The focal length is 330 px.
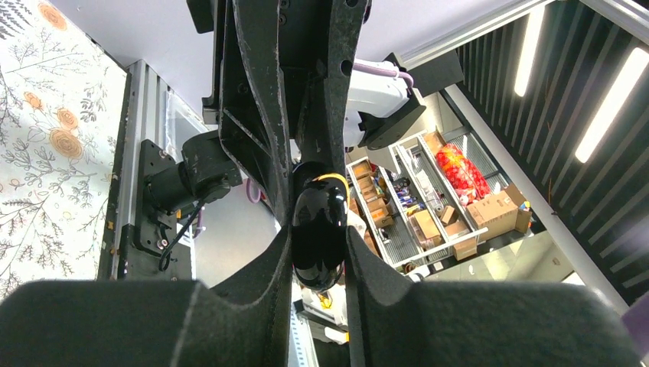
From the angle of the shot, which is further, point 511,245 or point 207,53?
point 511,245

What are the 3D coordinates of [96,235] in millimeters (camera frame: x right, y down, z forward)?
(-266, 56, 377)

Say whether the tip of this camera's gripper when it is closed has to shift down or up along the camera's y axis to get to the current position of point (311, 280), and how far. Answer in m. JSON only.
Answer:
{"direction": "down", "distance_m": 0.019}

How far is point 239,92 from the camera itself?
0.183 m

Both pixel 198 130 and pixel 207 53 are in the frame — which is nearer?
pixel 207 53

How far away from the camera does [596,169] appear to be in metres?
3.016

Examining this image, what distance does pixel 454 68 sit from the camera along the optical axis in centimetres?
96.8

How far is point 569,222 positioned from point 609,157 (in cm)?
124.4

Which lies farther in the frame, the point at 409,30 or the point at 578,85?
the point at 578,85

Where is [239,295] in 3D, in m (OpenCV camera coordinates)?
(-0.018, 0.023, 0.070)

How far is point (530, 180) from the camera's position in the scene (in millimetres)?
4069

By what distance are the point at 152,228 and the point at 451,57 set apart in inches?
35.03

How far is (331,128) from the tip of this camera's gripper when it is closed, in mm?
54

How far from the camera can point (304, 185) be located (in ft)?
0.485

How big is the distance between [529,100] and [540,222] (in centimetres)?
153.8

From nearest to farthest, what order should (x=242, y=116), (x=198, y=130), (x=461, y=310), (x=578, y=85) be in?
(x=461, y=310) < (x=242, y=116) < (x=198, y=130) < (x=578, y=85)

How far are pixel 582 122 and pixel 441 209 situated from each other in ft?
5.262

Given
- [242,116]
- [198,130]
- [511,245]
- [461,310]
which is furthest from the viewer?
[511,245]

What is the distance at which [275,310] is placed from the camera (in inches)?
3.21

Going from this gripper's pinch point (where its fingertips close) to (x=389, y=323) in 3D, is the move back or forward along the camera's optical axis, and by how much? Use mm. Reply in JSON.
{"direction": "back", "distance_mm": 98}

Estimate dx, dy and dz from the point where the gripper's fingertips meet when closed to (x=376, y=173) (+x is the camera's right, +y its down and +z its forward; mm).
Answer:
(676, -202, 4221)

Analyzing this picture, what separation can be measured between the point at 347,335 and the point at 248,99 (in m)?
1.143

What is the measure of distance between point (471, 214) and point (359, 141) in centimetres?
360.2

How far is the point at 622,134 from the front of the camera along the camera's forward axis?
255.8 centimetres

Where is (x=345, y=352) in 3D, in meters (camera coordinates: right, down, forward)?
(0.065, 0.552, 1.095)

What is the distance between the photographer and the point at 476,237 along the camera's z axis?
374.3 cm

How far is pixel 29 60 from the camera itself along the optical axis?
1.294 ft
